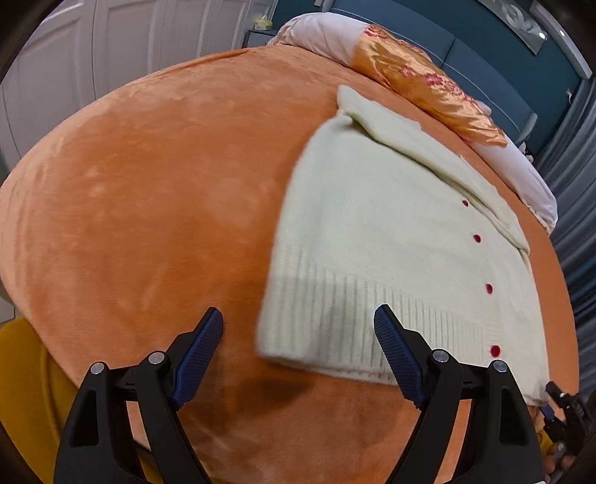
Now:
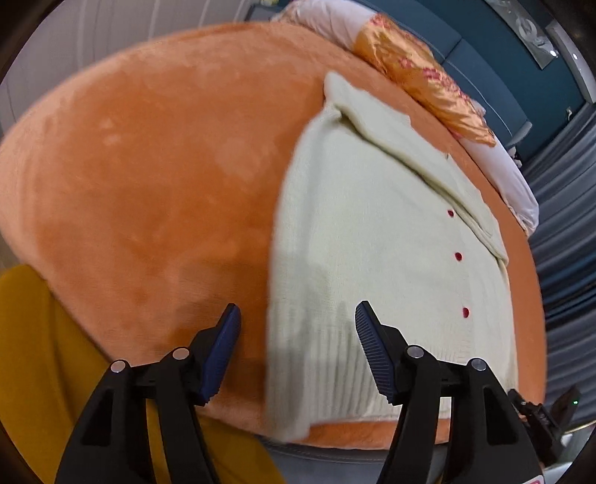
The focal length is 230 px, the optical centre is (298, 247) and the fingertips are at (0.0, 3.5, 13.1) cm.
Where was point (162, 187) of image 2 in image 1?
[147, 240]
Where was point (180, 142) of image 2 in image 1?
[168, 185]
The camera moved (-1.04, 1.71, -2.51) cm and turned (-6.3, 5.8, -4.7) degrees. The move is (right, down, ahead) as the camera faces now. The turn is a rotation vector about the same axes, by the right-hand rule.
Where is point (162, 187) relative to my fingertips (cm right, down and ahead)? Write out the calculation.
Same point in image 1: (147, 240)
Lens distortion: significant, but it mostly cancels in the depth
Corrected for the turn = (147, 240) rotated by (6.3, -5.8, 4.7) degrees = (111, 198)
Disparity in x = 111 - 162 = -51 px
Pixels from centre = 111 - 298 = -187 px
Depth = (focal length * move right - pixels from centre * move ahead) / disparity = (230 * (-1.04) - (-187) * (-2.51)) / (-51) = (-239.2 - 469.37) / (-51) = -708.57 / (-51) = 13.9 cm
Right of the camera ~ -9.8 cm
Down from the camera ~ -4.3 cm
Offset = (right, down, depth) - fingertips = (-9.8, -4.3, 13.9) - (0.0, 3.5, 13.1) = (-9.8, -7.8, 0.8) cm
Is that point where the fingertips would close? no
